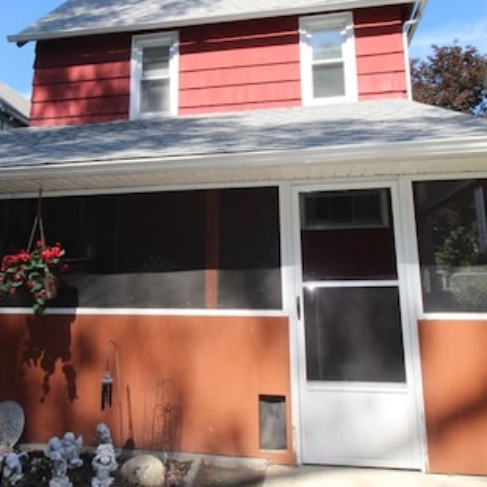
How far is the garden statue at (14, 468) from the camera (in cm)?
369.9
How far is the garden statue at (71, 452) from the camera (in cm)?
385.7
